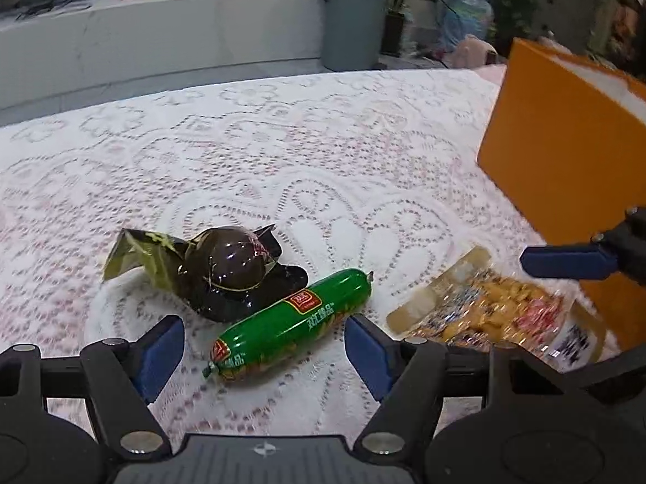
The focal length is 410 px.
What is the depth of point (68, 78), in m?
1.33
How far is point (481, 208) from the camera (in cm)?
27.9
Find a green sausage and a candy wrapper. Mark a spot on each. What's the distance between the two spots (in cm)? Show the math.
Green sausage: at (303, 315), depth ≈ 17.8 cm
Candy wrapper: at (475, 306), depth ≈ 17.9 cm
Offset across the image ≈ 8.5 cm
Depth offset = 17.9 - 17.8 = 0.1 cm
Straight-line distance = √(offset across the image² + depth offset²) = √(8.5² + 0.1²) = 8.5 cm
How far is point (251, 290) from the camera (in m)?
0.19
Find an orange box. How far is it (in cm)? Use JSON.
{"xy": [581, 144], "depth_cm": 20.8}
